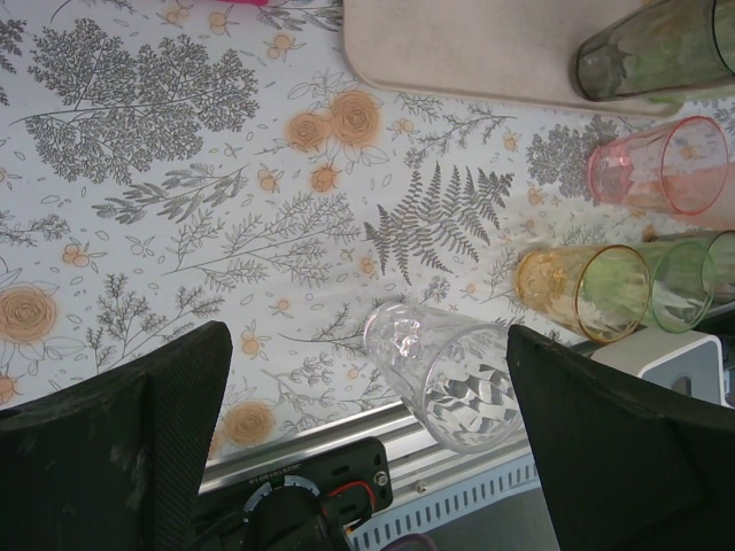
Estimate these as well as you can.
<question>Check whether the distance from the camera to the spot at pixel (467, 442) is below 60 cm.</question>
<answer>yes</answer>
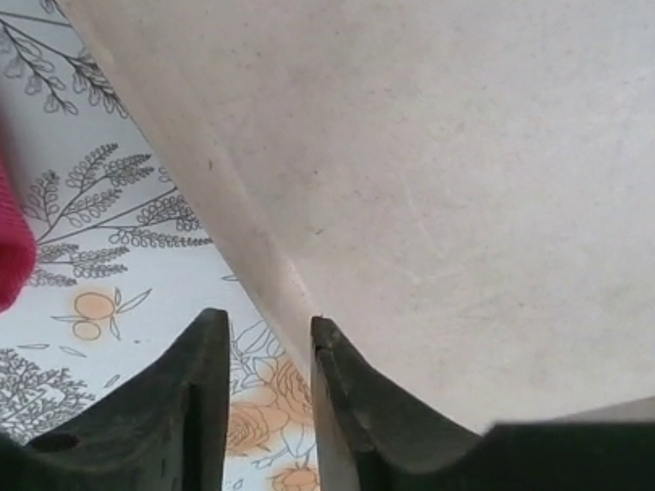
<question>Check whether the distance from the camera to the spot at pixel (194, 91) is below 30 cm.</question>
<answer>yes</answer>
